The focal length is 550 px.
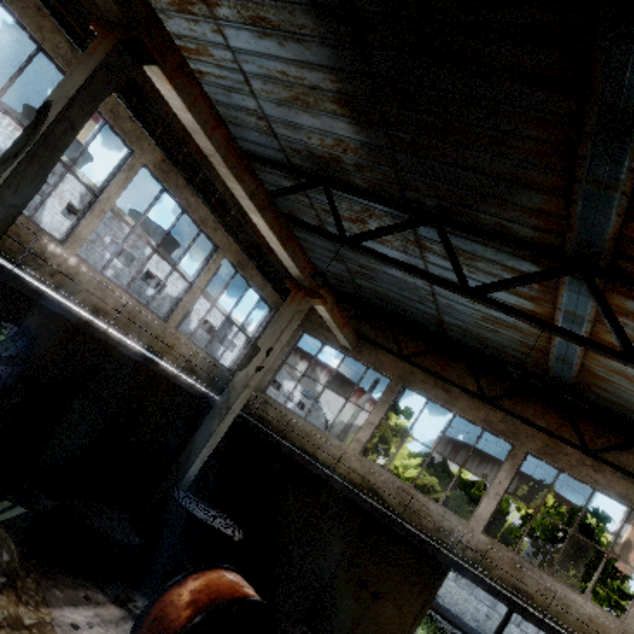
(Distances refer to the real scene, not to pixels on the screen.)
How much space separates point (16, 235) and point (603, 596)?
96.1ft

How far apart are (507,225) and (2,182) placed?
8258 millimetres

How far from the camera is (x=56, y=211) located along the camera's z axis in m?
35.7

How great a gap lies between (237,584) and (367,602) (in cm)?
876

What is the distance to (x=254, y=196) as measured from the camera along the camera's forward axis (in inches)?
449

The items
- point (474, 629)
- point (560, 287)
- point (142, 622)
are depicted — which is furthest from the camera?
point (474, 629)

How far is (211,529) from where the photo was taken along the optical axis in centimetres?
1246

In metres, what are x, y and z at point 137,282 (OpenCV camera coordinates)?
(-14.37, -2.69, 43.59)

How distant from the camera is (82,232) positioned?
12.0m

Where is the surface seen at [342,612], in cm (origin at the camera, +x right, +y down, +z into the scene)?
(70, 844, 1545)

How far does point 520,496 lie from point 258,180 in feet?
85.6

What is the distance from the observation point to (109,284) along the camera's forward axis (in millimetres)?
13173

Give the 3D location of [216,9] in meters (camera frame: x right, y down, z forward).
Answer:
(-1.72, -5.19, 9.54)

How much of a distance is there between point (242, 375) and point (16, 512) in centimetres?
722

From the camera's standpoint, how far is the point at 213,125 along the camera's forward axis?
32.1ft

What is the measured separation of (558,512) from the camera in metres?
28.3

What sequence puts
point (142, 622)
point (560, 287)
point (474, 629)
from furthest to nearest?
point (474, 629)
point (560, 287)
point (142, 622)

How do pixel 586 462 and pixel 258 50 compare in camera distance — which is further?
pixel 586 462

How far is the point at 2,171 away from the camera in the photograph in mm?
7513

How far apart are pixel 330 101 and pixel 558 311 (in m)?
6.59

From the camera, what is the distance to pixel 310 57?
9.30 meters

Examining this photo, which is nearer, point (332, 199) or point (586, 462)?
point (332, 199)

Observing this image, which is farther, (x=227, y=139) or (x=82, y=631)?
(x=227, y=139)
